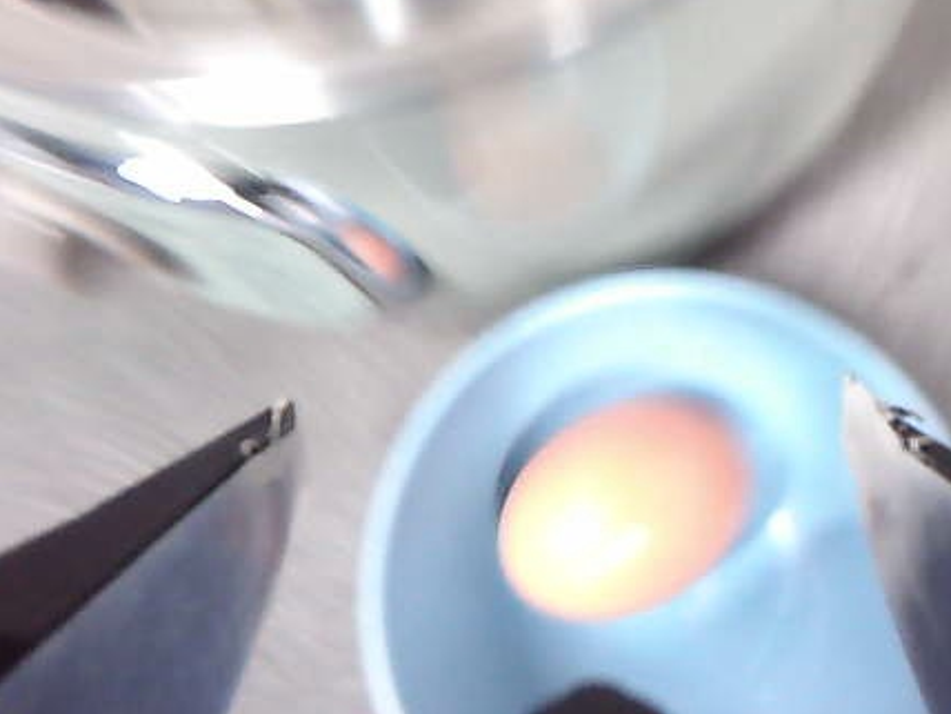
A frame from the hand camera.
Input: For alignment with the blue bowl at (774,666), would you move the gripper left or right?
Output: right
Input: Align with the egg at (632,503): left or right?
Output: right
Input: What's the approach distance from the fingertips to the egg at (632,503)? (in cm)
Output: approximately 6.8 centimeters
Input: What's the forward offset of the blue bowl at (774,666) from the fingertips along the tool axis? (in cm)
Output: approximately 6.2 centimeters
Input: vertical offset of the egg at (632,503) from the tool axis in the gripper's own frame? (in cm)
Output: down by 6.2 centimeters
